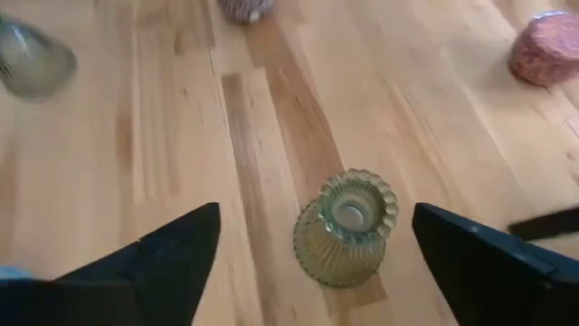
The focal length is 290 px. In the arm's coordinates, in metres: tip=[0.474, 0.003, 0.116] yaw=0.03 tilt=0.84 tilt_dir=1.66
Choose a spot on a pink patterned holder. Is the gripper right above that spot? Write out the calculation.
Pink patterned holder: at (544, 62)
Spot straight below the gripper: (320, 261)
Offset right in the picture ~ 0.195 m
Offset up in the picture ~ 0.156 m
Picture right, in the arm's axes = (cos(yaw), sin(yaw)) = (cos(0.03), sin(0.03)) = (1.000, 0.030)
Picture up, in the arm's axes = (-sin(yaw), cos(yaw)) = (-0.030, 1.000)
Move = offset right * picture right + offset up * picture up = 0.195 * (1.000, 0.030) + 0.156 * (-0.030, 1.000) = (0.190, 0.162) m
New position = tip + move = (0.474, 0.003) + (0.190, 0.162) = (0.664, 0.165) m
Distance to move = sqrt(0.190**2 + 0.162**2) = 0.250 m
Lined up (within 0.02 m)? 0.250 >= 0.02, so no
